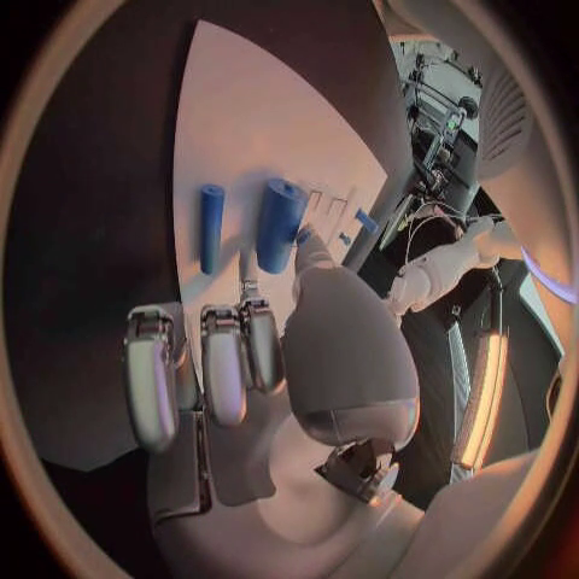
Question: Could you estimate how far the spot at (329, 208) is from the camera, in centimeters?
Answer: Roughly 16.6 cm.

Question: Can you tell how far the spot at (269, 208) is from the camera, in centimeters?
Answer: Maybe 11.1 cm.

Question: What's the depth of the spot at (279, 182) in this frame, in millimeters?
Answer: Its depth is about 115 mm.

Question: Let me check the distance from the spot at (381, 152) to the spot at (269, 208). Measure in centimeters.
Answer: They're about 24.4 cm apart.

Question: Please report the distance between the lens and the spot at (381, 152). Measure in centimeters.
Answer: Around 20.9 cm.

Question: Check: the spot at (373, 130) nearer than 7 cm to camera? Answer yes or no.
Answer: no

